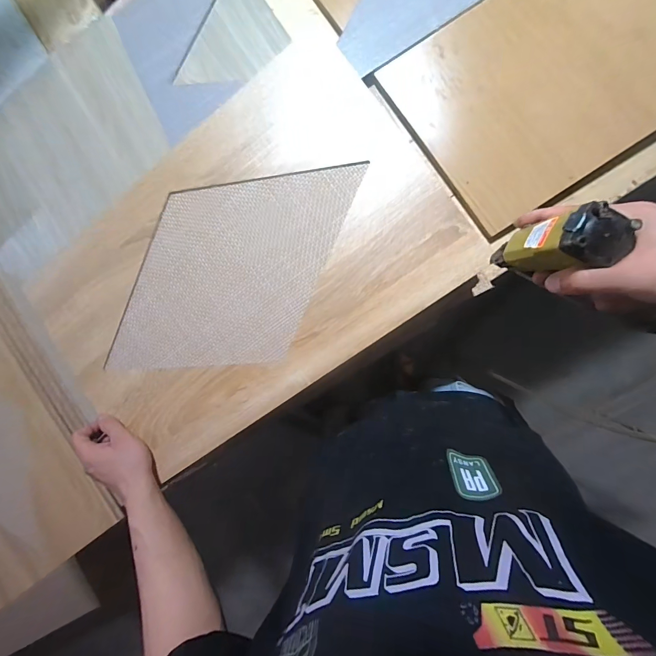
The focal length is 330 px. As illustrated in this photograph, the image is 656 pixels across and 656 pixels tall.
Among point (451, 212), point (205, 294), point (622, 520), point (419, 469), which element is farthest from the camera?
point (622, 520)

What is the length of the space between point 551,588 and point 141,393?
1.645 ft

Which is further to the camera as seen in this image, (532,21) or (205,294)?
(532,21)

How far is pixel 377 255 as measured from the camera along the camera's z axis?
421 mm

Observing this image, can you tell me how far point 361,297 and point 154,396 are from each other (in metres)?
0.335

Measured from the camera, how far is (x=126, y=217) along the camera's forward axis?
44.6 cm

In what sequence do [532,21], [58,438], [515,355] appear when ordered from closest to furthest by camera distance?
1. [532,21]
2. [58,438]
3. [515,355]

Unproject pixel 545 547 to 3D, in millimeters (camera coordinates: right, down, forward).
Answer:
(149, 152, 239)

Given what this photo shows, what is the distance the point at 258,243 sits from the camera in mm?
447

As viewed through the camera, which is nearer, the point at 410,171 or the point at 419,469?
the point at 419,469

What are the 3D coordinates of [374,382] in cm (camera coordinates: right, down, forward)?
(15.0, 18.0, 112.1)

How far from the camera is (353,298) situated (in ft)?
1.406

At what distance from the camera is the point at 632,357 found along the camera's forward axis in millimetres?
1328

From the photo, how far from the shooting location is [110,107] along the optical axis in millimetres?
607

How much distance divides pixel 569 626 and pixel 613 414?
1.241m

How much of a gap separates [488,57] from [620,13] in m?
0.184

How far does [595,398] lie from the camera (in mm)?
1190

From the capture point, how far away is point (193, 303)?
1.513 feet

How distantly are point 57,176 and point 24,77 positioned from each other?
0.205 metres

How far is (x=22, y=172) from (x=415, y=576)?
36.76 inches

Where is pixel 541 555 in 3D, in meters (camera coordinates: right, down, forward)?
(0.142, 0.152, 0.231)

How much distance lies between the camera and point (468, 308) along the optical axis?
117.7 cm
